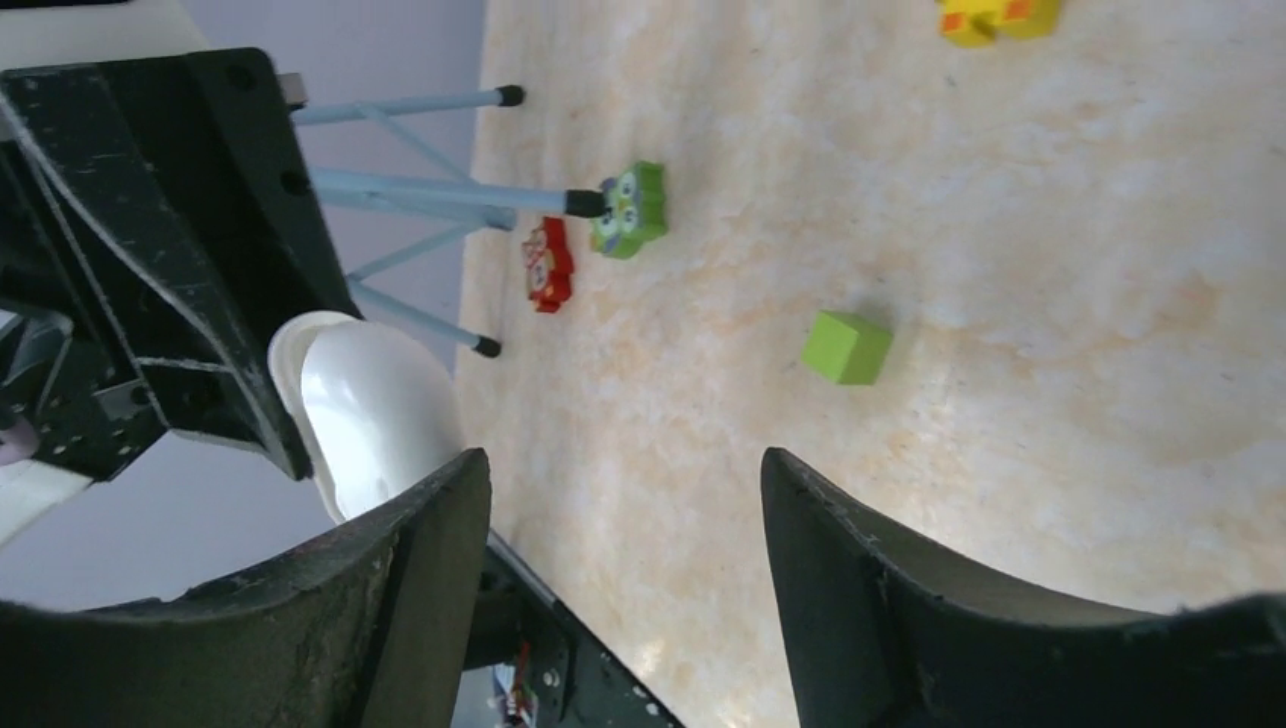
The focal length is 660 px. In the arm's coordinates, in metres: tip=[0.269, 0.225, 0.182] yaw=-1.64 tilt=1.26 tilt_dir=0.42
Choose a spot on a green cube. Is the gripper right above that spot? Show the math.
Green cube: at (845, 349)
Going straight down, the gripper lands at: (1008, 456)
Error right in the picture ≈ -0.051 m
Error up in the picture ≈ 0.045 m
Picture right, in the arm's axes = (cos(yaw), sin(yaw)) = (cos(-1.64), sin(-1.64)) = (-0.069, -0.998)
Picture up, in the arm's axes = (-sin(yaw), cos(yaw)) = (0.998, -0.069)
Move = error right × picture right + error up × picture up = -0.051 × (-0.069, -0.998) + 0.045 × (0.998, -0.069) = (0.048, 0.048) m
Target = tip + move = (0.269, 0.225) + (0.048, 0.048) = (0.317, 0.273) m
Length of the move = √(0.048² + 0.048²) = 0.068 m
Lined up (within 0.02 m)? 0.068 ≥ 0.02, so no
